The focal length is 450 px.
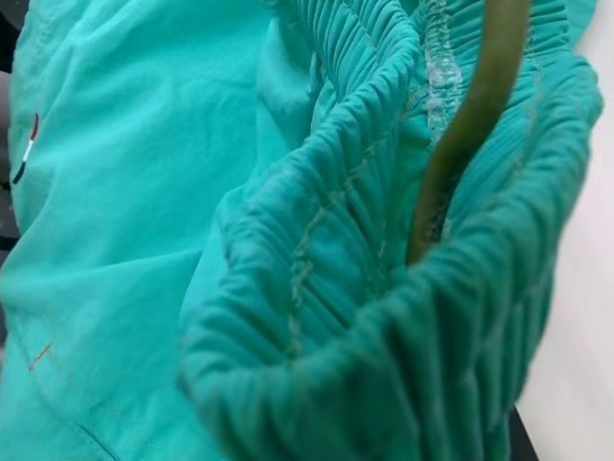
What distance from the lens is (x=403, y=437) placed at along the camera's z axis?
6.7cm

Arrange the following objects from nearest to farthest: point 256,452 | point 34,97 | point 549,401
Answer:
point 256,452 → point 549,401 → point 34,97

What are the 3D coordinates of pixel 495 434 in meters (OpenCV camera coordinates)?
(0.036, 0.039, 0.084)

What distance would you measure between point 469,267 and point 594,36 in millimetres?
197

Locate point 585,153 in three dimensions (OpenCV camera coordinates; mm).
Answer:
(57, -16, 87)

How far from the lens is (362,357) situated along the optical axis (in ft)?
0.204

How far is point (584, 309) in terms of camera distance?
0.553 ft

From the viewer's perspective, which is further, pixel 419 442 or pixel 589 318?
pixel 589 318

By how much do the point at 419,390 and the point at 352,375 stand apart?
0.48 inches

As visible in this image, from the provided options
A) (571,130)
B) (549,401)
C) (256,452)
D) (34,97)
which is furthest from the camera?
(34,97)

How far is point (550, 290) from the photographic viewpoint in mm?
84

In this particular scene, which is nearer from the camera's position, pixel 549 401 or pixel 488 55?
pixel 488 55

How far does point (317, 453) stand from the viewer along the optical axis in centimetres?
6.3

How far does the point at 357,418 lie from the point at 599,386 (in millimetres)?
145

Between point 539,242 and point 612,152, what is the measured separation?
0.486 ft

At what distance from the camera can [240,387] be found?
6.2cm

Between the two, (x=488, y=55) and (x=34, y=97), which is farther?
(x=34, y=97)

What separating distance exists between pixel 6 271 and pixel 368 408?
0.598 ft

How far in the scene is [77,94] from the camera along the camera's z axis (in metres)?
0.194

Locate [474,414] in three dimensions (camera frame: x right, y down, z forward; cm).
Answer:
(2.8, 3.1, 7.4)

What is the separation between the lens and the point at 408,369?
64 millimetres

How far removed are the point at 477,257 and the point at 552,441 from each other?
127 mm

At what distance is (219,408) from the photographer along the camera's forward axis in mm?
63
